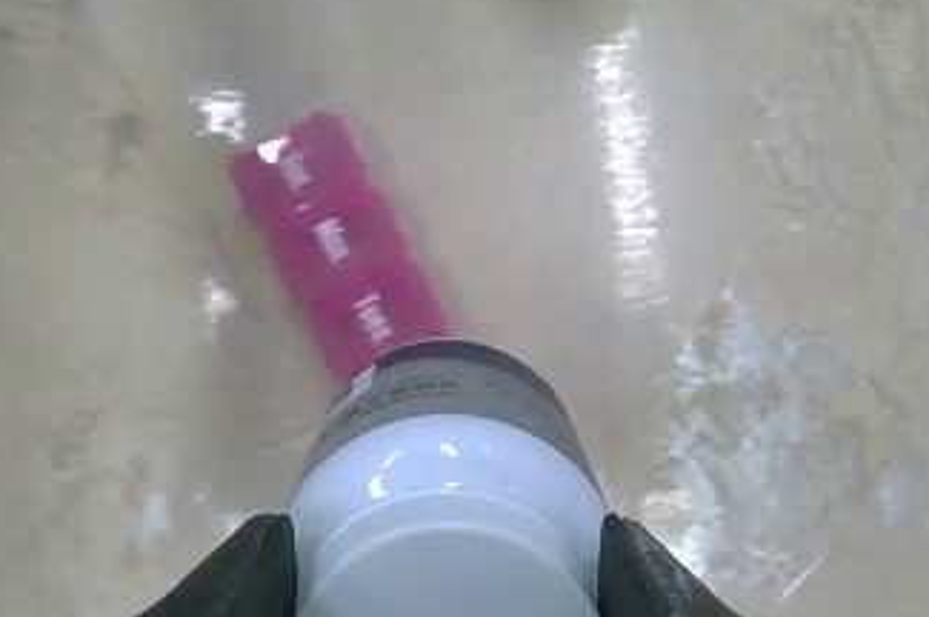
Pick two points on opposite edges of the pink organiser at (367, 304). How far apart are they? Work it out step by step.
Physical span ≈ 4.0 cm
Opposite edges: (281, 275), (393, 217)
Apparent span = √((393 - 281)² + (275 - 217)²) = 126 px
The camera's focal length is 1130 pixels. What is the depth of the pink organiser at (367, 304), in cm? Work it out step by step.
Depth = focal length × physical span / apparent span = 1130 × 4.0 / 126 = 35.9 cm
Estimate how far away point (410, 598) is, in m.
0.132
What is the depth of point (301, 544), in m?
0.144
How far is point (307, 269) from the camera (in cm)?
35.4
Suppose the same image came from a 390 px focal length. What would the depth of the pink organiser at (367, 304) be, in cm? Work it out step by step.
Depth = focal length × physical span / apparent span = 390 × 4.0 / 126 = 12.4 cm
